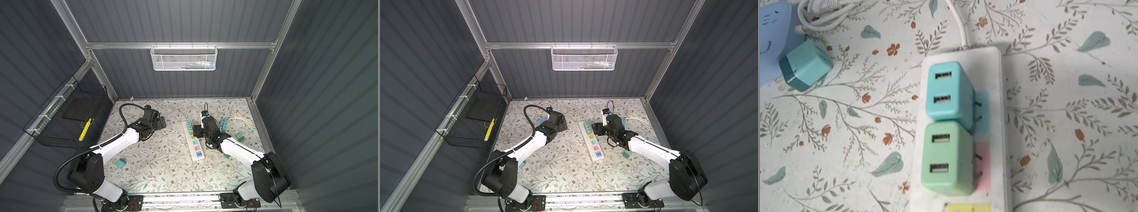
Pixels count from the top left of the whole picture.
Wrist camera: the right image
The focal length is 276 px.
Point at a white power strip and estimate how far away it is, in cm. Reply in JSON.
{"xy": [997, 104], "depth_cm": 23.0}
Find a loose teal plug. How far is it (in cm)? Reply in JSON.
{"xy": [804, 66], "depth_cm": 31.1}
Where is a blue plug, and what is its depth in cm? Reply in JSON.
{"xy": [948, 91], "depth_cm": 19.4}
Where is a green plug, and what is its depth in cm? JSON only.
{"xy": [946, 157], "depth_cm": 17.6}
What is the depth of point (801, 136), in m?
0.30
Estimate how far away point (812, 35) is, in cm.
36.8
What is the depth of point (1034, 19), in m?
0.29
